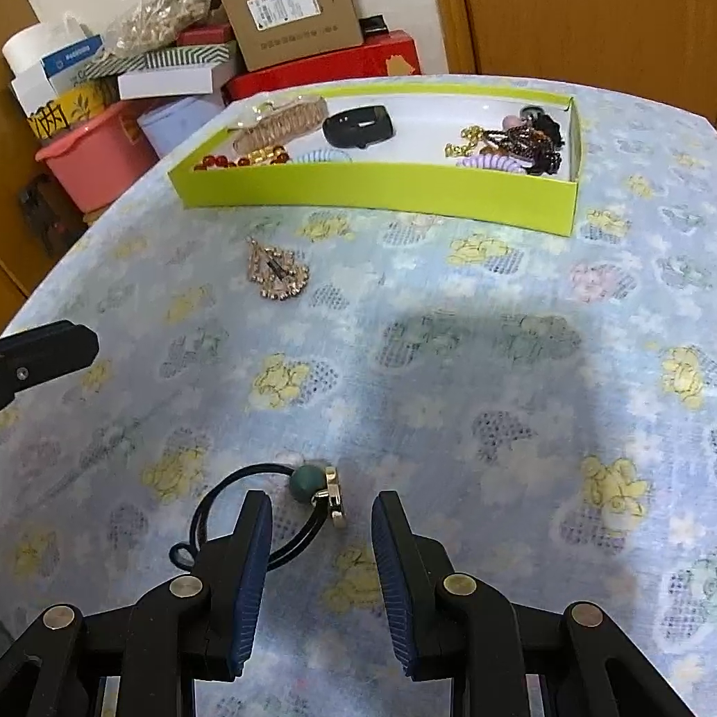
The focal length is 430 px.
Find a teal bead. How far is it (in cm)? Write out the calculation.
Position in the image: (307, 478)
Edges: (292, 497), (321, 467)
Size in pixels = √((321 − 292)² + (497 − 467)²) = 42 px
Real size ≈ 1.5 cm
Depth = focal length × real size ÷ size in pixels = 430 × 1.5 ÷ 42 = 15.4 cm
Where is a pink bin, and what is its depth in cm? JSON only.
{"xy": [103, 155], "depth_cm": 72.1}
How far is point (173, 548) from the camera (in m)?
0.148
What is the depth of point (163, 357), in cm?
20.8
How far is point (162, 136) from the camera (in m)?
0.717
